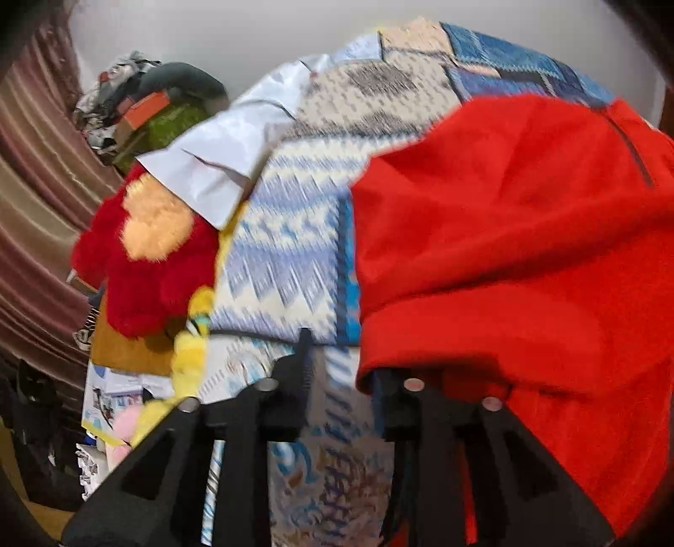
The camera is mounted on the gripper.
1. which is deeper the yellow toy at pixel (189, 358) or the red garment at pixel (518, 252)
The yellow toy is farther.
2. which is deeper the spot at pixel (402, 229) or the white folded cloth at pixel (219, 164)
The white folded cloth at pixel (219, 164) is farther.
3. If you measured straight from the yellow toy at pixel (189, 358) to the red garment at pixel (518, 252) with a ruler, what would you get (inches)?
Around 8.4in.
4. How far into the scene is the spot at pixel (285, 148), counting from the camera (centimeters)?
Close to 26.4cm.
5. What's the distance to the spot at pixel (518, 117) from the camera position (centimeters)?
17.0cm.
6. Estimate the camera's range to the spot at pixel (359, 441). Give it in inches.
The camera is 4.5in from the spot at pixel (359, 441).
